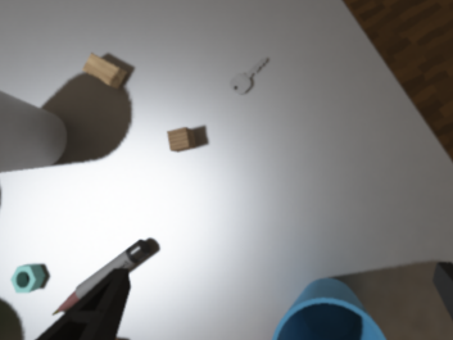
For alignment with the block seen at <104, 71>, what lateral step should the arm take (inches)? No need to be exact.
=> 6 inches to the left
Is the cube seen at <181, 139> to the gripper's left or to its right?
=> Left
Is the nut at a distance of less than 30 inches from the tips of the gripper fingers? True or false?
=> True
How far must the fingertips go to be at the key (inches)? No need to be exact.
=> 11 inches
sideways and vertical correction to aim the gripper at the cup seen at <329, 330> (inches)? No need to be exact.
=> 2 inches to the right, 8 inches down
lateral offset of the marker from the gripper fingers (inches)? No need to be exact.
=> 5 inches to the left
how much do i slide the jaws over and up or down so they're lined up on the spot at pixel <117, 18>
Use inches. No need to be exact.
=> 6 inches to the left, 2 inches up
